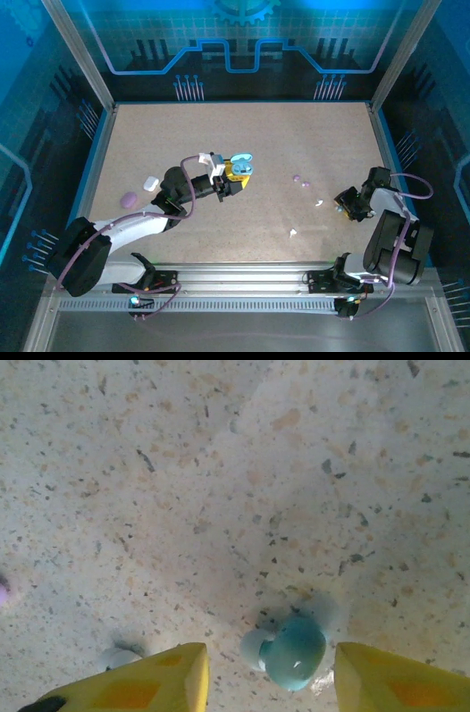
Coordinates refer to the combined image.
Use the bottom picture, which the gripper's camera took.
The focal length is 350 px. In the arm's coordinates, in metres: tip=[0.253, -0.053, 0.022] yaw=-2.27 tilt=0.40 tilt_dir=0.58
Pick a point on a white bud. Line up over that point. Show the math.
White bud: pixel (120, 656)
Spot straight below the gripper: (272, 657)
Error right in the image: about -0.069 m
Error up in the image: about -0.028 m
Image right, in the arm's axes = (cos(yaw), sin(yaw)) = (cos(-2.27), sin(-2.27)) = (-0.644, -0.765)
Image up, in the arm's axes = (-sin(yaw), cos(yaw)) = (0.765, -0.644)
Move = error right * image right + error up * image up = -0.069 * (-0.644, -0.765) + (-0.028) * (0.765, -0.644) = (0.023, 0.071) m
Target = tip + move = (0.253, -0.053) + (0.023, 0.071) = (0.276, 0.018) m
Length of the move = sqrt(0.023^2 + 0.071^2) = 0.075 m
Lined up to begin with (within 0.02 m)? 0.075 >= 0.02, so no
